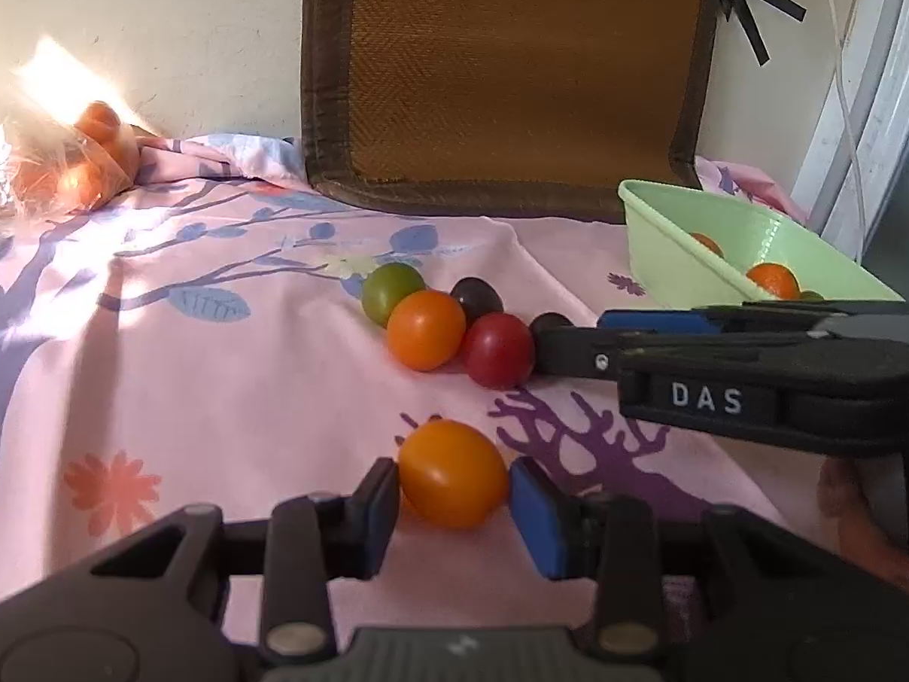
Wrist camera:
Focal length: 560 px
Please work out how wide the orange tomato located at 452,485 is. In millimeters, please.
~31 mm
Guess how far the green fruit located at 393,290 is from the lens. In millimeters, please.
~233 mm
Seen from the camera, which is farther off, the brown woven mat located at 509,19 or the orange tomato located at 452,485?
the brown woven mat
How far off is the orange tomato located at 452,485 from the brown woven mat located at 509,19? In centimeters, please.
~39.5 cm
